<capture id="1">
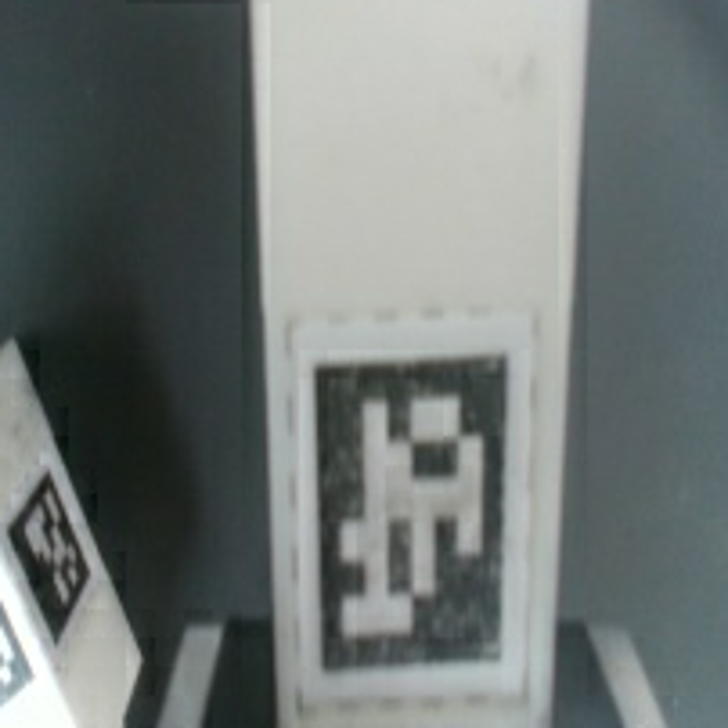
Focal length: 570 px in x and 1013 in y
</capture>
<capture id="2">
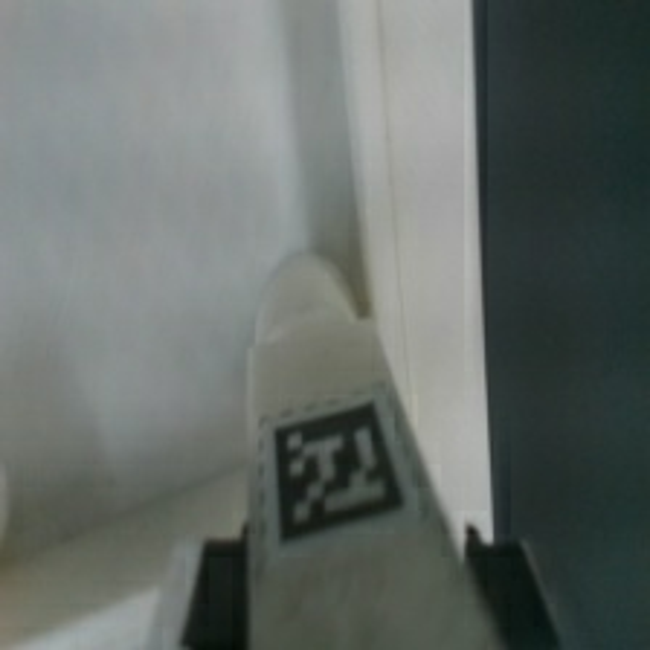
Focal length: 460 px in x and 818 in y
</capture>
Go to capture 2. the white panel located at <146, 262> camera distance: 136mm
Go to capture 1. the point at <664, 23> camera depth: 139mm
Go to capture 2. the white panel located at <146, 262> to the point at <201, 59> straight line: 37mm
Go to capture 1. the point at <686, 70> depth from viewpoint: 141mm
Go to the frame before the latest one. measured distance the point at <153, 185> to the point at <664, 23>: 129mm
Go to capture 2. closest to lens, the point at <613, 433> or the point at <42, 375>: the point at <42, 375>
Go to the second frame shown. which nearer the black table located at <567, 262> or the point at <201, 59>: the point at <201, 59>
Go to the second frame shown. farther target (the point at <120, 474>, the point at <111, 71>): the point at <120, 474>
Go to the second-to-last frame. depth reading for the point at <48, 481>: 151mm
